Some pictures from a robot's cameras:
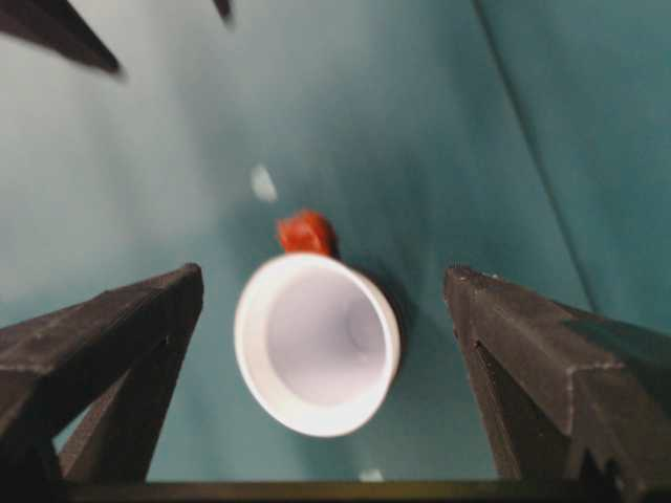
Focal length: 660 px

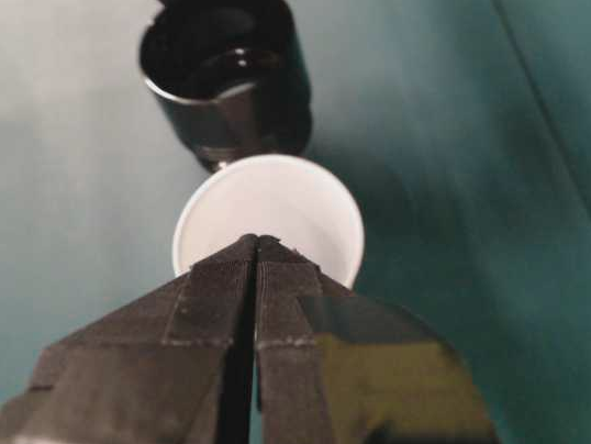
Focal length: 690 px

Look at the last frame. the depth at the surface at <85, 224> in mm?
386 millimetres.
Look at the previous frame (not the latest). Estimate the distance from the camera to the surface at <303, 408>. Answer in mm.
320 millimetres.
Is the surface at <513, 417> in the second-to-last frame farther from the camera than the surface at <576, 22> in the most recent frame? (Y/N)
N.
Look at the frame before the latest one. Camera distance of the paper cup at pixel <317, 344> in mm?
356 millimetres.
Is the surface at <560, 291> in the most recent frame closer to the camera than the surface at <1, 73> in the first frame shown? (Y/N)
Y.
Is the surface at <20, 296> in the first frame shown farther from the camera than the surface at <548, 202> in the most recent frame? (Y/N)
Y.
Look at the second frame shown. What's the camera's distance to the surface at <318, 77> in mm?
404 millimetres.
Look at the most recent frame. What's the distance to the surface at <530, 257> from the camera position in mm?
332 millimetres.
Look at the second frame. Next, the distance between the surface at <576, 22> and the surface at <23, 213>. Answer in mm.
334 millimetres.
